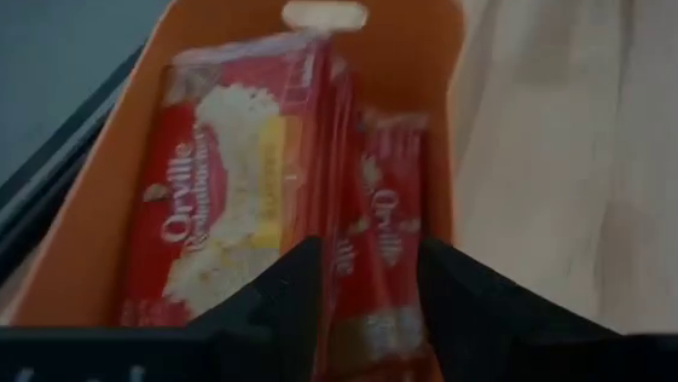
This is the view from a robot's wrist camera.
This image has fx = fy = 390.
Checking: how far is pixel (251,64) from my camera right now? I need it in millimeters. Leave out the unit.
221
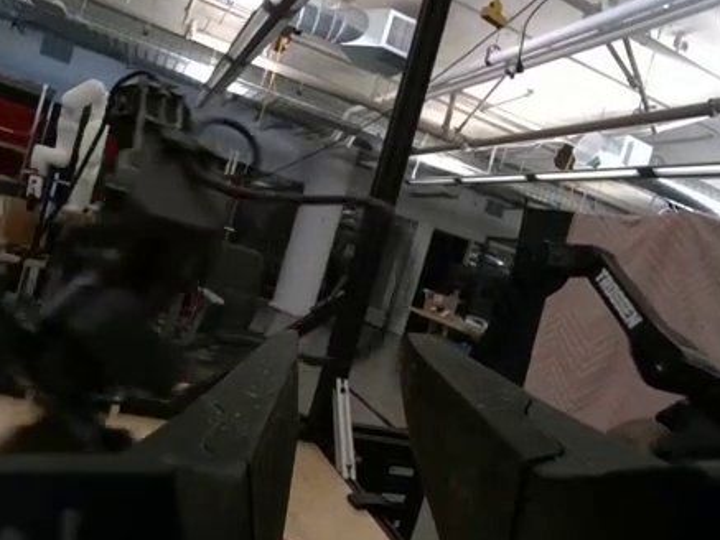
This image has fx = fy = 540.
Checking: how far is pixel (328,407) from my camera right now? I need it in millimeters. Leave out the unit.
796
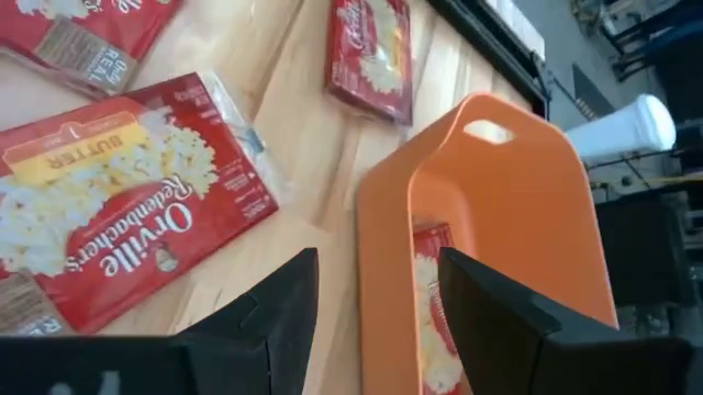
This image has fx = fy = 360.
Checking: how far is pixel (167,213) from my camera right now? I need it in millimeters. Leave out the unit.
209
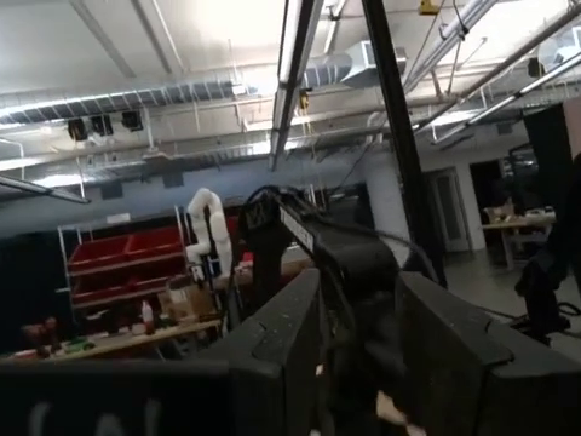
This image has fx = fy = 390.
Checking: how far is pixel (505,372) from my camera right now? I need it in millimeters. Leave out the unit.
53
